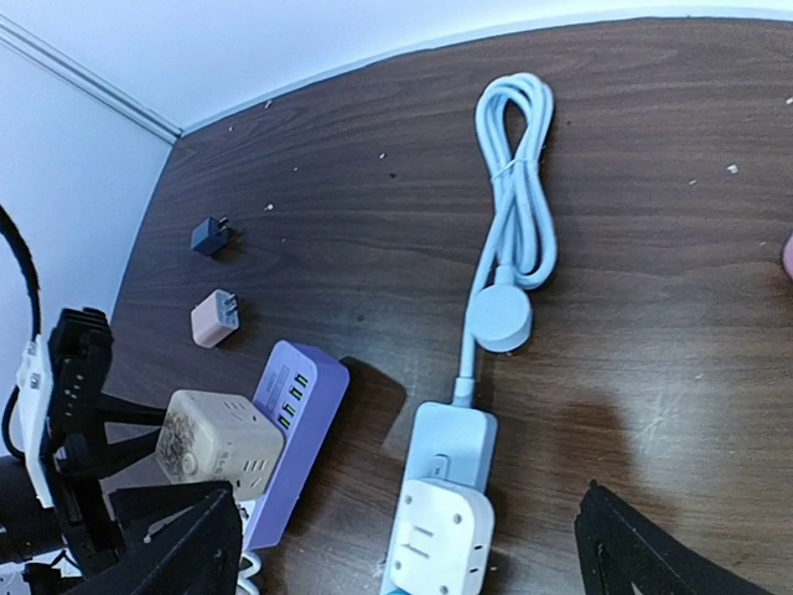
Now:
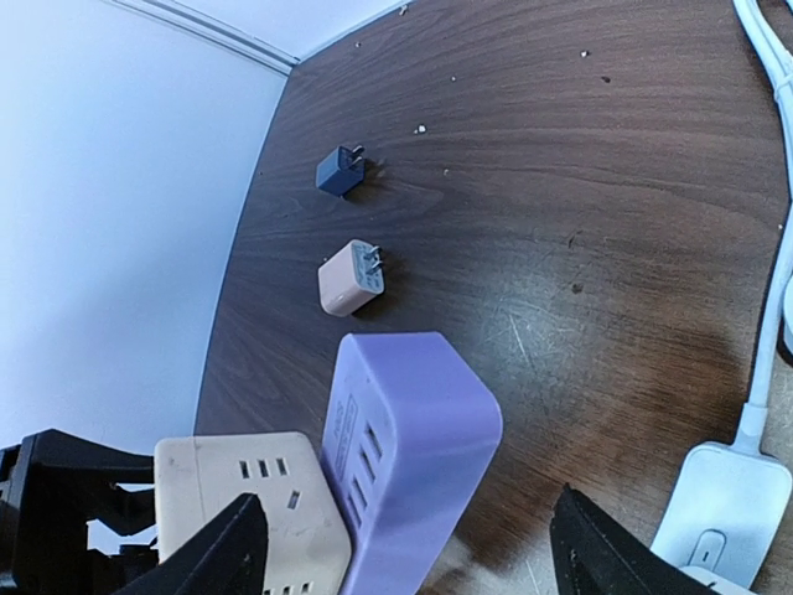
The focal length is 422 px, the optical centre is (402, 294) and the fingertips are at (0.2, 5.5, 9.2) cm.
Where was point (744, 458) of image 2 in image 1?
[453, 407]
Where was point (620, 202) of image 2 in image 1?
[390, 260]
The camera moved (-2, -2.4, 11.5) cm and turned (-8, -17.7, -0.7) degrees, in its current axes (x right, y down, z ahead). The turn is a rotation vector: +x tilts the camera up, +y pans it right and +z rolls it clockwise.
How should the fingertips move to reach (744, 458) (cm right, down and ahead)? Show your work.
Match in image 1: (453, 407)
Lens distortion: too large to triangulate
Estimated depth ≈ 10.4 cm
Right of the camera ≈ 11.8 cm
Down from the camera ≈ 5.6 cm
Offset = (right, down, depth) - fingertips = (11.8, 5.6, 10.4) - (0.2, 5.5, 9.2) = (11.6, 0.1, 1.2) cm
Would the fingertips close on that exact spot? no
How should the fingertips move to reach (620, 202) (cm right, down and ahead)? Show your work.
Match in image 1: (390, 260)
Lens distortion: too large to triangulate
Estimated depth ≈ 18.6 cm
Right of the camera ≈ 10.8 cm
Down from the camera ≈ -4.6 cm
Offset = (right, down, depth) - fingertips = (10.8, -4.6, 18.6) - (0.2, 5.5, 9.2) = (10.6, -10.1, 9.4) cm
Would the fingertips close on that exact spot? no
